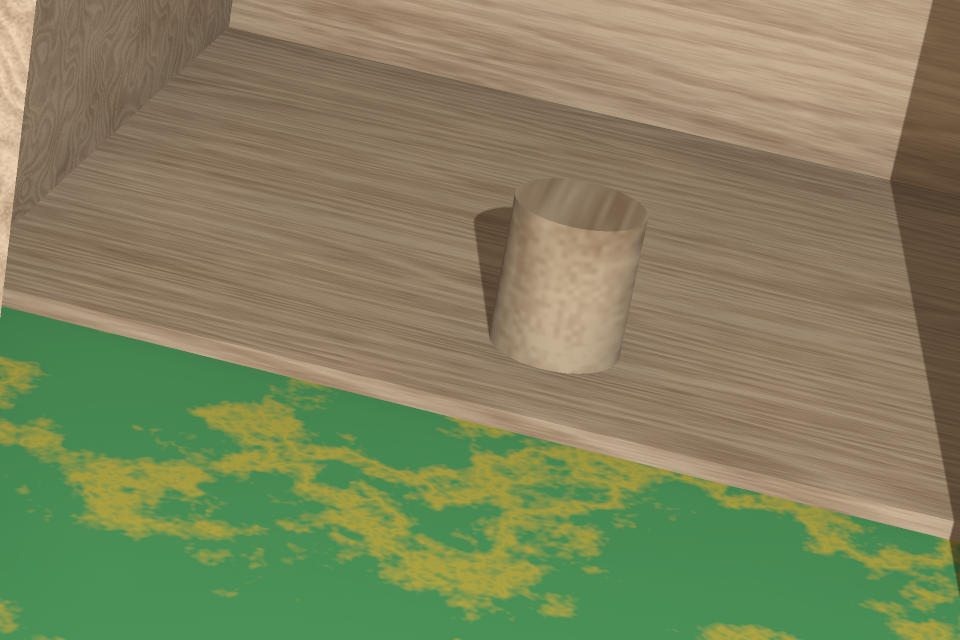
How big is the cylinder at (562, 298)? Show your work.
True span: about 6.1 cm
Opposite edges: (548, 370), (586, 182)
Apparent span = sqrt((586 - 548)^2 + (370 - 182)^2) = 192 px
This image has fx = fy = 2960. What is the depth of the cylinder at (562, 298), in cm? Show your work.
Depth = focal length * true span / apparent span = 2960 * 6.1 / 192 = 94.0 cm
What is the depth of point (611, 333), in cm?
90.7
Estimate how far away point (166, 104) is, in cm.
106.4
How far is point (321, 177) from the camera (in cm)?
102.3
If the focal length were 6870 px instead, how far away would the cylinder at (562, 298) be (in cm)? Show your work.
Depth = focal length * true span / apparent span = 6870 * 6.1 / 192 = 218.3 cm
